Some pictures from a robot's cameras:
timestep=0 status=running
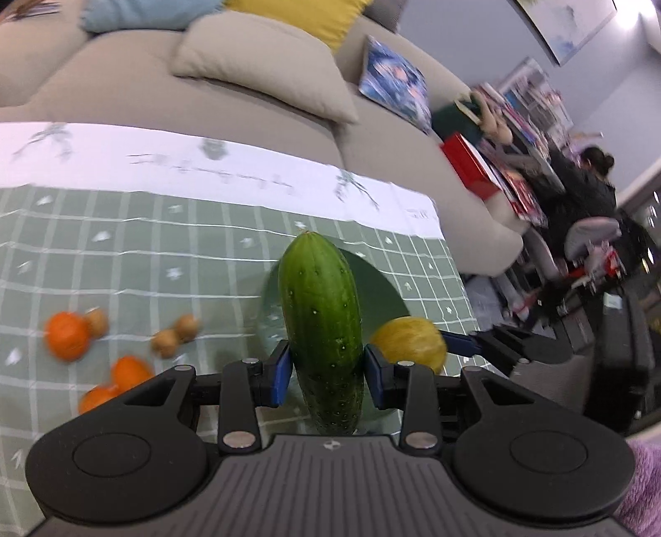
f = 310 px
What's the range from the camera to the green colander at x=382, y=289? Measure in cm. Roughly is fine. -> 36 centimeters
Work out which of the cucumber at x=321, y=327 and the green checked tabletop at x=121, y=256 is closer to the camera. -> the cucumber
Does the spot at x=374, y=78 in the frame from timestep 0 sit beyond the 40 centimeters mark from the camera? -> yes
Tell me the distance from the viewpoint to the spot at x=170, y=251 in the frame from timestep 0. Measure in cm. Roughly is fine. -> 32 centimeters
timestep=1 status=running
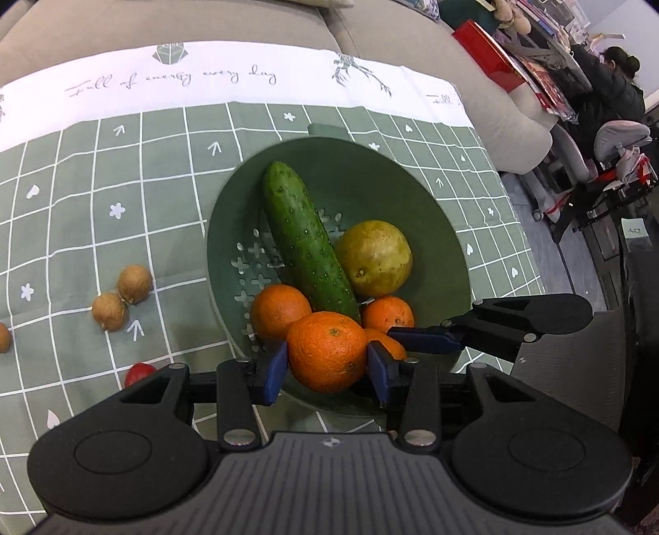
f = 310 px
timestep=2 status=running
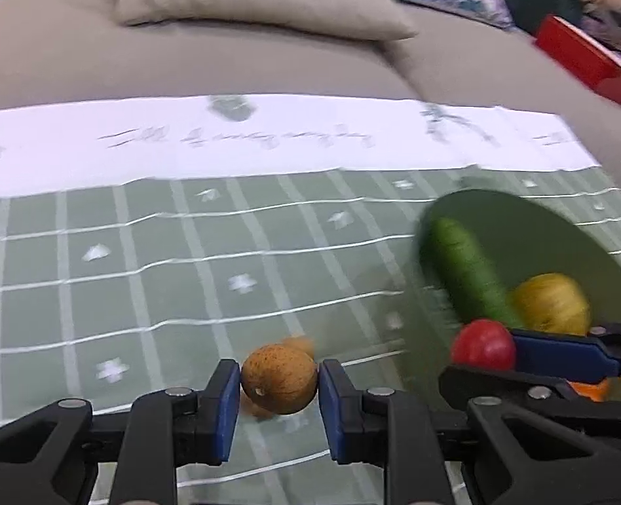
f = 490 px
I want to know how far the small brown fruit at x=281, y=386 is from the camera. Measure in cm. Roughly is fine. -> 14 centimeters
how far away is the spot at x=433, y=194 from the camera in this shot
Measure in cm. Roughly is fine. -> 46 centimeters
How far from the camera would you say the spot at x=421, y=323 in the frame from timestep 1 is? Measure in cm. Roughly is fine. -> 25 centimeters
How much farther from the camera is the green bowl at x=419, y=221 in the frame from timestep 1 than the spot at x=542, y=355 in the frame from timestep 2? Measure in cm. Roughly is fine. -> 8 centimeters
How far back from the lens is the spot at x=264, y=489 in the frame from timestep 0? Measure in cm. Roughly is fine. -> 4 centimeters
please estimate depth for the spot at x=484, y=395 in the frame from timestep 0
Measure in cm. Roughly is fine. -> 7 centimeters
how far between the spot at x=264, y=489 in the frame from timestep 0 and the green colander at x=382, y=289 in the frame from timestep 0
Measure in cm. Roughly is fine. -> 33 centimeters
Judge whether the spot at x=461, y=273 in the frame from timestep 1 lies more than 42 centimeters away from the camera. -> no
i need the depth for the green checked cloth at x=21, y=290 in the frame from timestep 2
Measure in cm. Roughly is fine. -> 28 centimeters
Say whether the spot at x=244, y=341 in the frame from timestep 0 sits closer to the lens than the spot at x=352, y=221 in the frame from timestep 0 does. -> yes
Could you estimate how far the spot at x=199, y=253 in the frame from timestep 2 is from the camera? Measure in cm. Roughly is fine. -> 33 centimeters
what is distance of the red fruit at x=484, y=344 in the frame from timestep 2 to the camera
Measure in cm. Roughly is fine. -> 18 centimeters
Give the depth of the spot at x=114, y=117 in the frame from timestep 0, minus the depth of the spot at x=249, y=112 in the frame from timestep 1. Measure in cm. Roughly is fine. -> 8 centimeters
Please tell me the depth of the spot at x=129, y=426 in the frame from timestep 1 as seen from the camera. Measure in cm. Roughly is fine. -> 5 centimeters
